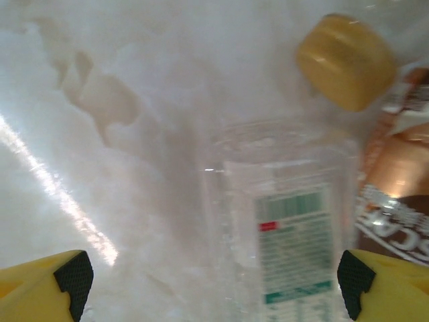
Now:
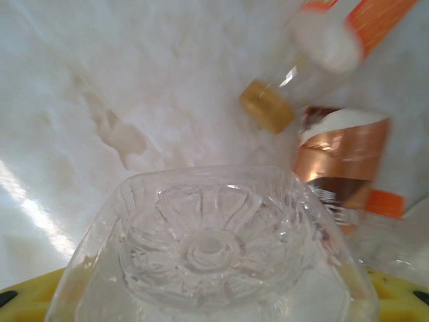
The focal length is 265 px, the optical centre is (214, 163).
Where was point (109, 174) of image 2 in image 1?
[81, 152]
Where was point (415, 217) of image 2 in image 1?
out of view
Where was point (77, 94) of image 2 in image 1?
[23, 17]
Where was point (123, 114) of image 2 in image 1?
[102, 58]
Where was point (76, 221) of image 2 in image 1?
[35, 217]
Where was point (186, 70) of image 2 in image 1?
out of view
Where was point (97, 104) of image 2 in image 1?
[59, 39]
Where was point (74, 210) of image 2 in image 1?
[30, 201]
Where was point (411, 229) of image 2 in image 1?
out of view
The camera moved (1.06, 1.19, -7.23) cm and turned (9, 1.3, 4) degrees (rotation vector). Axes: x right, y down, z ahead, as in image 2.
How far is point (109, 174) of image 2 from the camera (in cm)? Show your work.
In image 1: (81, 152)
Lens distortion: small
Corrected for the turn = (81, 152) rotated by (-9, -1.3, -4) degrees = (73, 204)
Shift in x = 73 - 109 = -36 px
Pixels from centre = 73 - 214 = -141 px
Depth = (focal length * move right - pixels from centre * move ahead) / shift = (265 * 1.06 - (-141) * (-7.23)) / (-36) = (280.9 - 1019.43) / (-36) = -738.53 / (-36) = 20.5 cm
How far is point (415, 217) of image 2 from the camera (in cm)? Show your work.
In image 1: out of view, so can't triangulate
Depth by eye: about 23.2 cm
